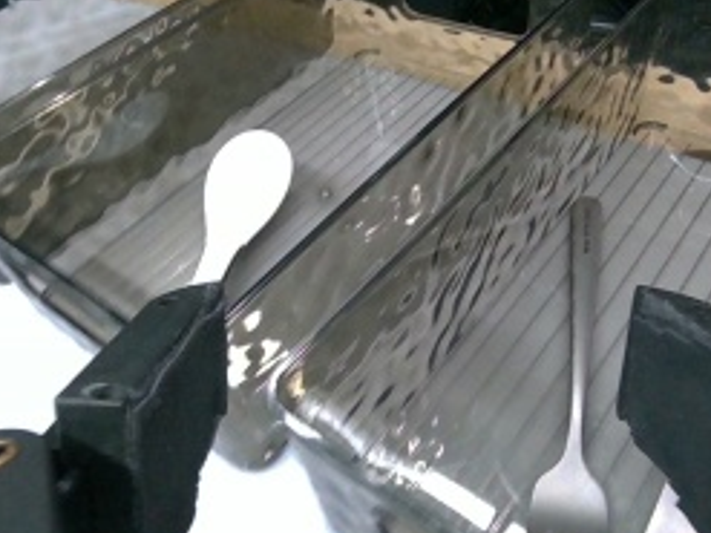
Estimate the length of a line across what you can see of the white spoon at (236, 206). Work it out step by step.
Actual span ~ 3.3 cm
Edges: (205, 202), (274, 211)
Span in the image = sqrt((274 - 205)**2 + (211 - 202)**2) = 70 px
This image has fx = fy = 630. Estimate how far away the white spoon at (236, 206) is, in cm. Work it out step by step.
Distance from the camera = focal length * actual span / span in the image = 630 * 3.3 / 70 = 29.7 cm
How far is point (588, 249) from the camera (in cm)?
26.6
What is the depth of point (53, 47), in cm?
42.0
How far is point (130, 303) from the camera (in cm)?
28.3
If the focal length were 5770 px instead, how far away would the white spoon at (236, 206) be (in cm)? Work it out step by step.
Distance from the camera = focal length * actual span / span in the image = 5770 * 3.3 / 70 = 272.0 cm
